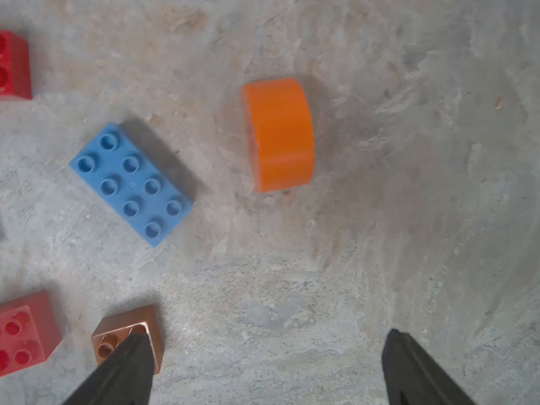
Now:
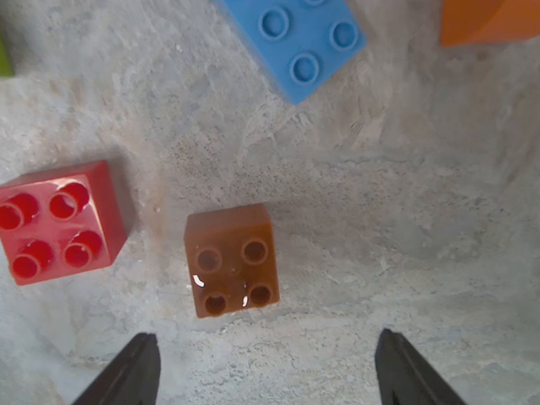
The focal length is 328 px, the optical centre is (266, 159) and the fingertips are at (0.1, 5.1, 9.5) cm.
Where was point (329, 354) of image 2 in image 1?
out of view
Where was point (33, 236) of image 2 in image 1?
out of view
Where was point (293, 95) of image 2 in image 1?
[151, 243]
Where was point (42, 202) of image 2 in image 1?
[1, 326]
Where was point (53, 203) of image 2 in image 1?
[7, 326]
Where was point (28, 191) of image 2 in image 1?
out of view
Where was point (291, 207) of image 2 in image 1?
[172, 304]
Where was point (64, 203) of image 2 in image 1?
[14, 324]
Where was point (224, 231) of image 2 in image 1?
[125, 326]
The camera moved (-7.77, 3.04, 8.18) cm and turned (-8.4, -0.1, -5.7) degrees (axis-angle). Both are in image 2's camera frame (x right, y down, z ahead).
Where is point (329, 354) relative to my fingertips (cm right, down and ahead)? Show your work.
In image 1: out of view, so can't triangulate
Estimated depth ≈ 15.7 cm
Right of the camera ≈ 3.1 cm
Down from the camera ≈ 8.7 cm
From the fingertips = (right, down, depth) - fingertips = (3.1, 8.7, 15.7) - (0.1, 5.1, 9.5) = (3.0, 3.6, 6.2) cm
Is that point where the fingertips would close? no
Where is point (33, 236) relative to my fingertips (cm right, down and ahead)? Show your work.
In image 1: out of view, so can't triangulate
Estimated depth ≈ 10.9 cm
Right of the camera ≈ -7.8 cm
Down from the camera ≈ 2.4 cm
From the fingertips = (right, down, depth) - fingertips = (-7.8, 2.4, 10.9) - (0.1, 5.1, 9.5) = (-7.9, -2.7, 1.4) cm
Is that point where the fingertips would close? no
